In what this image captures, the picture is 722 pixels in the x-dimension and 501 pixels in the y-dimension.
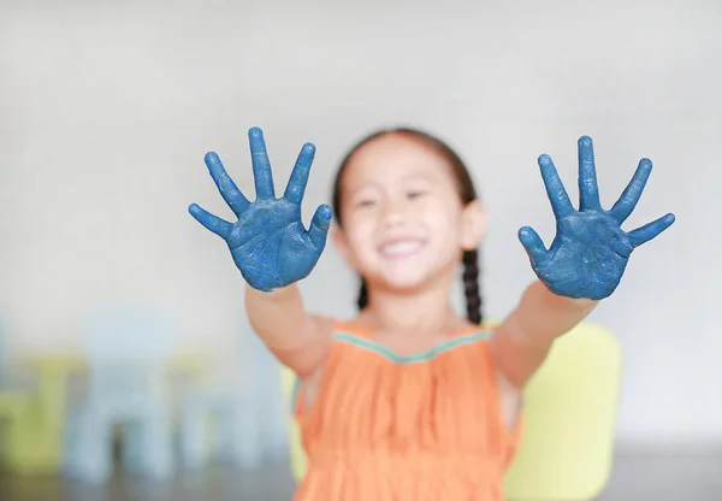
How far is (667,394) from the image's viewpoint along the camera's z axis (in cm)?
377

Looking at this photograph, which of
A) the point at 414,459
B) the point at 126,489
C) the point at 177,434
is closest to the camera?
the point at 414,459

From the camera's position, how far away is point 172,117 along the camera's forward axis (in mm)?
3887

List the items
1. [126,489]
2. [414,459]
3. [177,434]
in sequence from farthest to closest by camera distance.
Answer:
[177,434], [126,489], [414,459]

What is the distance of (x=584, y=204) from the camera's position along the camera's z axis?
82cm

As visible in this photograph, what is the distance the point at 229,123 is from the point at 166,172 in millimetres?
351

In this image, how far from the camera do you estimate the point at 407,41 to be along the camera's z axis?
12.8 ft

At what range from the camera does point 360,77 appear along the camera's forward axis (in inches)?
154

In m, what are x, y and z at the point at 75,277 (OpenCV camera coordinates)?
(-1.25, 0.12, 3.84)

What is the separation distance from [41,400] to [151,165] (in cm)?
112

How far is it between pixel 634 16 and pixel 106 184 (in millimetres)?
2452

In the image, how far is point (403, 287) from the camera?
1.04m

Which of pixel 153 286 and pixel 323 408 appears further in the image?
pixel 153 286

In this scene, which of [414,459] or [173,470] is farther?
[173,470]

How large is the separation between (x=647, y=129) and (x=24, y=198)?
2751mm

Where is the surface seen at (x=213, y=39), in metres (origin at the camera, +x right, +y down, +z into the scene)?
(-0.66, -0.94, 3.90)

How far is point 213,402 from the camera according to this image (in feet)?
11.3

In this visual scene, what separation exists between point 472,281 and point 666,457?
2.49 m

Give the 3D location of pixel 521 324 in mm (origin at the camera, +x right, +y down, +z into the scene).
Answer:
(173, 80, 945)

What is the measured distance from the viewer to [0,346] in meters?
3.76

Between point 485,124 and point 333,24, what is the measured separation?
814 mm

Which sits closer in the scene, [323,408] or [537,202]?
[323,408]

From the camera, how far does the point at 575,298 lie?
2.70ft
